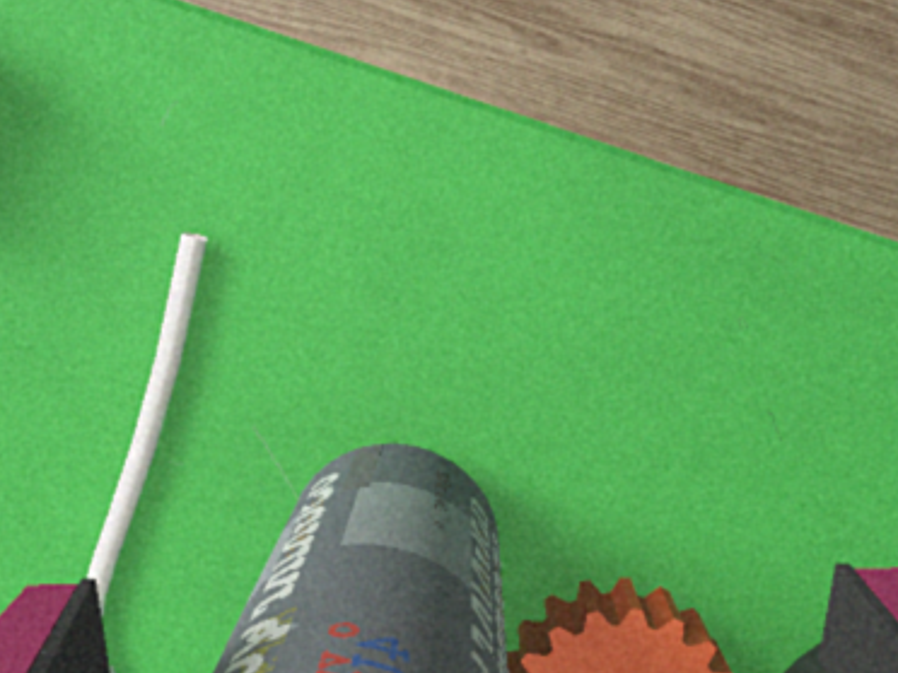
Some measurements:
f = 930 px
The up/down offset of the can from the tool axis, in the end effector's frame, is 0.4 centimeters down.
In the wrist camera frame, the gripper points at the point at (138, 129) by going up.
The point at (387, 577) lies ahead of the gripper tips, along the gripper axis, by 2.3 centimeters.
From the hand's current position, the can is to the left.
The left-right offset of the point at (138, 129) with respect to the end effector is 7.0 centimeters left.
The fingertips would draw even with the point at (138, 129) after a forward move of 11.5 centimeters.
